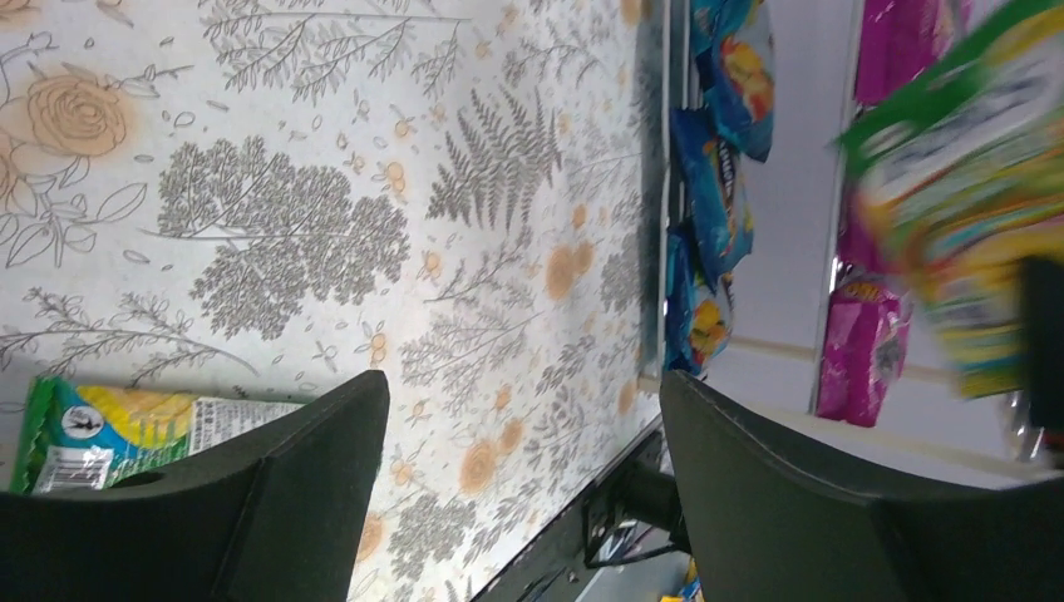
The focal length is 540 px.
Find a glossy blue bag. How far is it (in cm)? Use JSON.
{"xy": [733, 47], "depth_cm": 52.0}
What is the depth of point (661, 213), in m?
0.627
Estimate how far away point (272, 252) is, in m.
0.247
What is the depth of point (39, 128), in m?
0.175
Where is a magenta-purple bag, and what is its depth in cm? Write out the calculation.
Pixel: (866, 344)
Edges: (855, 424), (875, 275)
Apparent size = sqrt((875 - 855)^2 + (424 - 275)^2) = 150 px
Actual size: about 14.5 cm
Distance from the camera = focal length * actual size / apparent size = 540 * 14.5 / 150 = 52.2 cm
